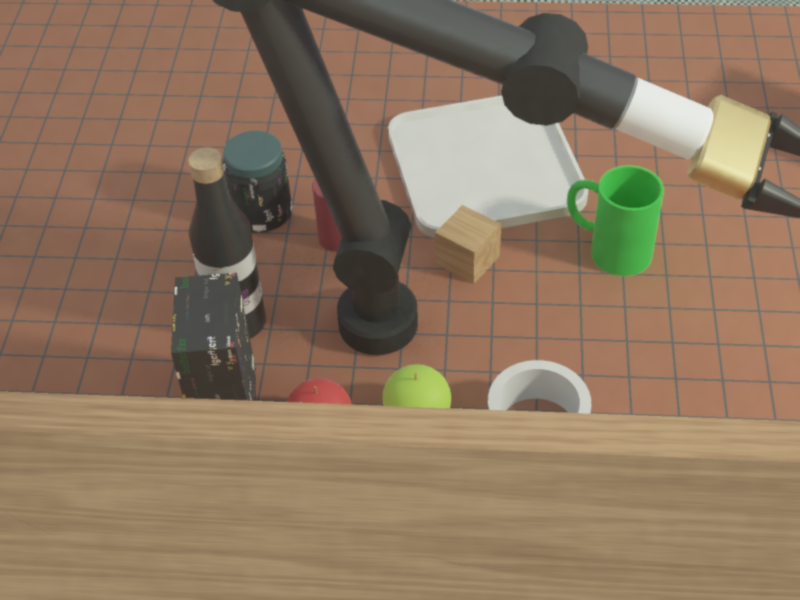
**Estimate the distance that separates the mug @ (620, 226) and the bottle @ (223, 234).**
Straight line: 0.41 m.

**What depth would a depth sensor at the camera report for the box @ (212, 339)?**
The depth is 1.12 m.

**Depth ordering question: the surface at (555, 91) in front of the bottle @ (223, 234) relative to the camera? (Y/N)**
Y

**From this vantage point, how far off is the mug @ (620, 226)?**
Roughly 1.30 m from the viewpoint.

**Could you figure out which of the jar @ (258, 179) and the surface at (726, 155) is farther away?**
It's the jar @ (258, 179).

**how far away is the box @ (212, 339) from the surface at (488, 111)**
The distance is about 0.56 m.

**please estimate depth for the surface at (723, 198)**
1.42 m or so.

